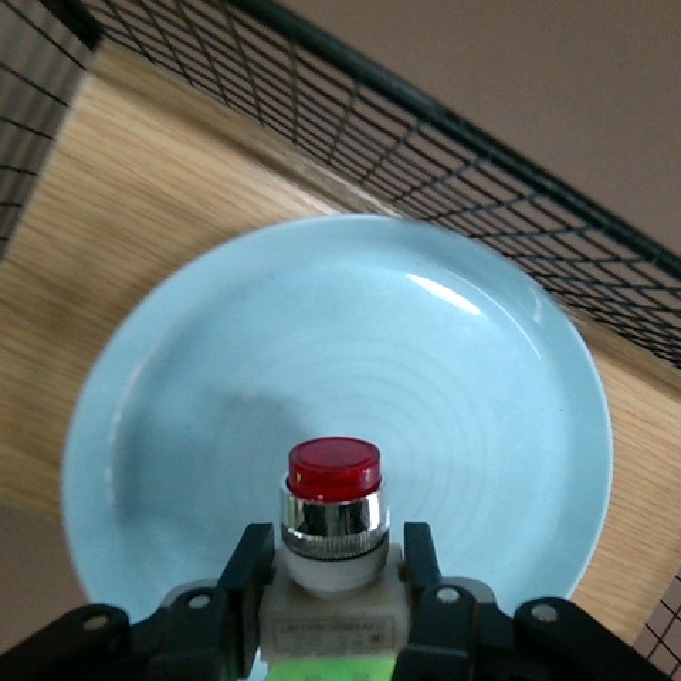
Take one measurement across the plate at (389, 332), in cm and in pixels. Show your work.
True span ≈ 17.7 cm
Edges: (70, 422), (607, 408)
Span in the image = √((607 − 70)² + (422 − 408)²) = 537 px
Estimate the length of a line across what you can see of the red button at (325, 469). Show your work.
True span ≈ 2.2 cm
Edges: (290, 469), (379, 469)
Span in the image = 379 − 290 = 89 px
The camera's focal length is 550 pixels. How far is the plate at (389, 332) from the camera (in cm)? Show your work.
Depth = focal length × true span ÷ span in the image = 550 × 17.7 ÷ 537 = 18.1 cm
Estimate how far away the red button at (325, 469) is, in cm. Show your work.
Depth = focal length × true span ÷ span in the image = 550 × 2.2 ÷ 89 = 13.6 cm
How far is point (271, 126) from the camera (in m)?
0.174
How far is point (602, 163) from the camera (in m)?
0.363
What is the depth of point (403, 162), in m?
0.137
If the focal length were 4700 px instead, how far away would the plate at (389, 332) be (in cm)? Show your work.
Depth = focal length × true span ÷ span in the image = 4700 × 17.7 ÷ 537 = 154.9 cm
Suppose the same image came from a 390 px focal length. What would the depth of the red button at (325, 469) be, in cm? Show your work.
Depth = focal length × true span ÷ span in the image = 390 × 2.2 ÷ 89 = 9.6 cm
